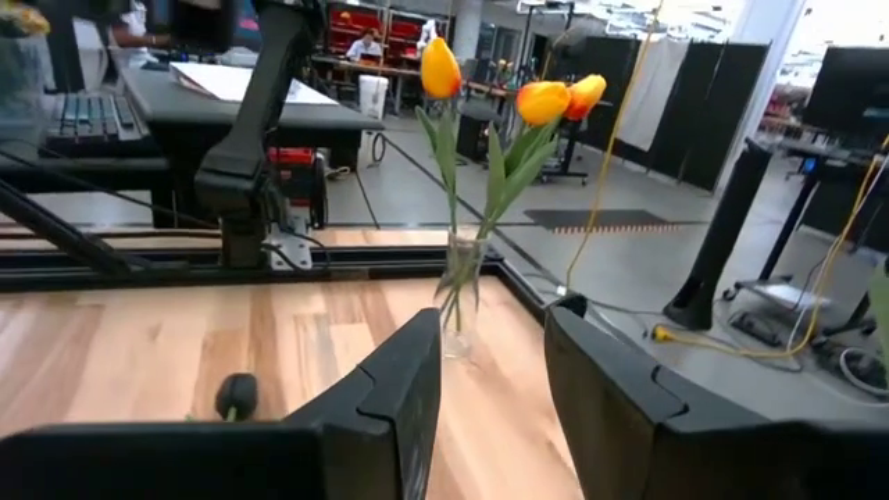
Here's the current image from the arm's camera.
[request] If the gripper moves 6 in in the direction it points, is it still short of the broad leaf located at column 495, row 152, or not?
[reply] Yes.
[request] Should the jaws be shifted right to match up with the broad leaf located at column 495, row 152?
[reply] Yes.
